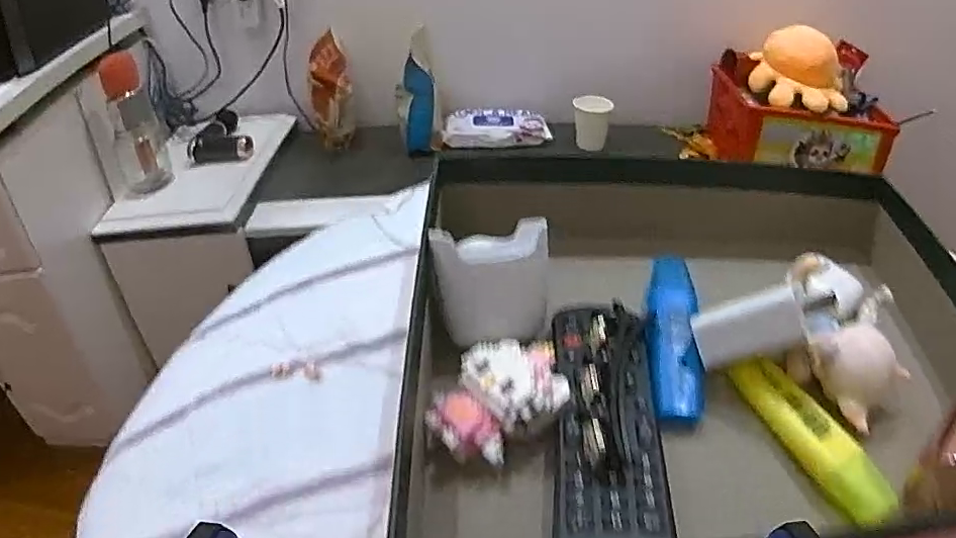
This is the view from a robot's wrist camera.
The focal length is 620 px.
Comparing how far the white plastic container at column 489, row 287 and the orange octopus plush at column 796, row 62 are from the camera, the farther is the orange octopus plush.
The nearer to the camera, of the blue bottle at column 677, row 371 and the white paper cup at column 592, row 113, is the blue bottle.
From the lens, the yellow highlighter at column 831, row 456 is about 0.23 m away.
